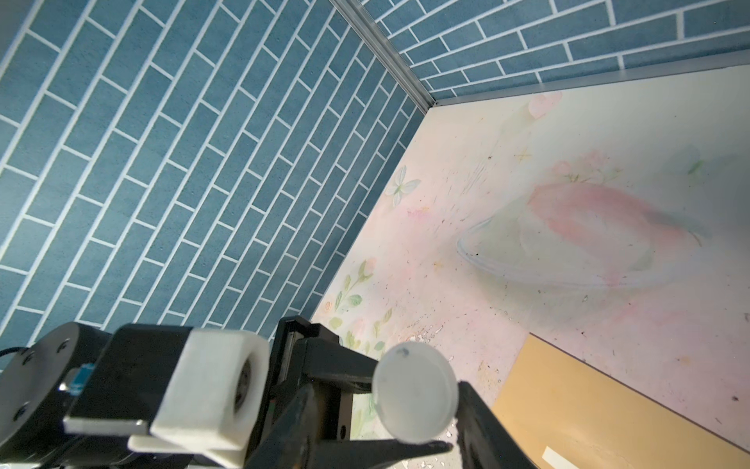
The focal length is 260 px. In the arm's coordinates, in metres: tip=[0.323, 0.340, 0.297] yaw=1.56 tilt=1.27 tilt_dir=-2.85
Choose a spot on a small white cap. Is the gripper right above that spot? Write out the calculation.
Small white cap: pixel (415, 386)
Spot straight below the gripper: (579, 442)
Gap right in the image ≈ 0.018 m (measured in the arm's xy plane; from this camera angle, the point appears left of the landing spot)
Gap up in the image ≈ 0.001 m
Image right, in the arm's axes = (cos(yaw), sin(yaw)) = (cos(1.56), sin(1.56)) = (0.011, 1.000)
Image up, in the arm's axes = (-sin(yaw), cos(yaw)) = (-1.000, 0.011)
Move = gap right × image right + gap up × image up = 0.018 × (0.011, 1.000) + 0.001 × (-1.000, 0.011) = (-0.001, 0.018) m
Target = tip + move = (0.323, 0.340) + (-0.001, 0.018) = (0.322, 0.358) m
Distance to move = √((-0.001)² + 0.018²) = 0.018 m
Lined up (within 0.02 m)? 0.018 < 0.02, so yes
